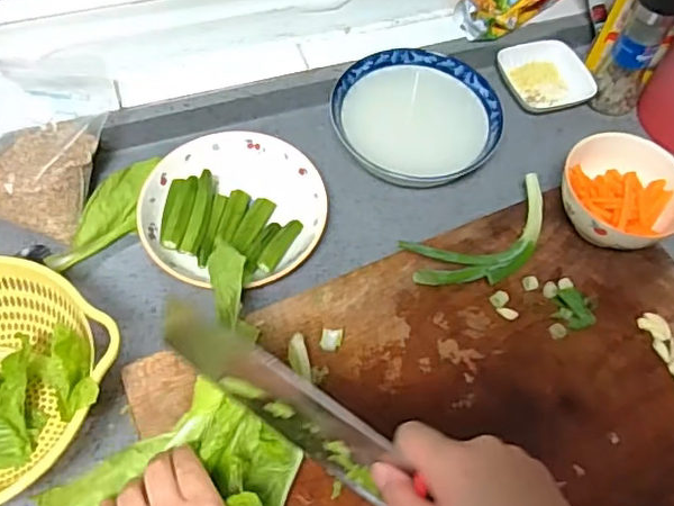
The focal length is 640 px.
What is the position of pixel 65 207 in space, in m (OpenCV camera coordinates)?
(-0.251, -0.044, 0.599)

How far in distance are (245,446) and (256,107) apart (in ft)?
1.200

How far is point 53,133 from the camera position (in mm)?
608

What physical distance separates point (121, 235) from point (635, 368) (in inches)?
18.86

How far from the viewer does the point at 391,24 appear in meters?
0.725

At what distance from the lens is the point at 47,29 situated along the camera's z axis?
609mm

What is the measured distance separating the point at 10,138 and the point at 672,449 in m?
0.634

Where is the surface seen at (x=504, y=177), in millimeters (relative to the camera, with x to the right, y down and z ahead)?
(181, -83, 679)

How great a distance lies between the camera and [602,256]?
0.602 meters

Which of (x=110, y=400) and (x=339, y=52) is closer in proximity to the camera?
(x=110, y=400)

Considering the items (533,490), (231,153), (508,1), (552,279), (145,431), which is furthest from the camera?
(508,1)

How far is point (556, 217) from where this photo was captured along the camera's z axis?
61.3 cm

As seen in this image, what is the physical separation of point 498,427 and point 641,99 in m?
0.433

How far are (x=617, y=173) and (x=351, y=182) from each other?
26.1 centimetres

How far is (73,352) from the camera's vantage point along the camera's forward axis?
0.483 metres

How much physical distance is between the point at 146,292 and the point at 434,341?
0.265m

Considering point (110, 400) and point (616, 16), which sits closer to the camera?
point (110, 400)

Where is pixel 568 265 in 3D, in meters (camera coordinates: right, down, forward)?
(0.217, 0.011, 0.596)

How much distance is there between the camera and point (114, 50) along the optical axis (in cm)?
64.0

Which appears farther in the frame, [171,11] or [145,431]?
[171,11]

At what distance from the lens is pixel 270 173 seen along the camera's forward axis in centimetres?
64.2

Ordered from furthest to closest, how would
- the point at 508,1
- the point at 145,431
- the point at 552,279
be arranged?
the point at 508,1
the point at 552,279
the point at 145,431

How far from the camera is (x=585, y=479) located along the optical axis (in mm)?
504
